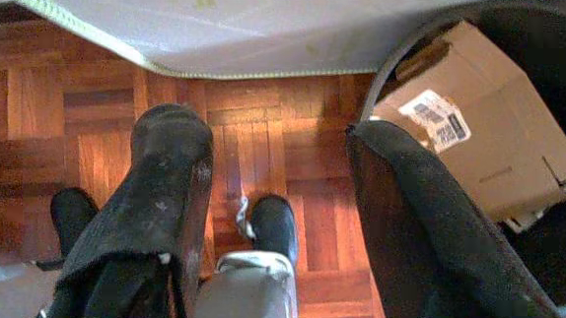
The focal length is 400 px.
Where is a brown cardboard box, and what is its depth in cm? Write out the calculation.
Position in the image: (477, 121)
Edge pixels: (408, 60), (565, 191)
Apparent size = sqrt((565 - 408)^2 + (191 - 60)^2) = 204 px
Actual size ≈ 20.3 cm
Depth = focal length * actual size / apparent size = 400 * 20.3 / 204 = 39.8 cm
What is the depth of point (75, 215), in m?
0.614
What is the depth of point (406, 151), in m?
0.078
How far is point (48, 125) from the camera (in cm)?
65.1
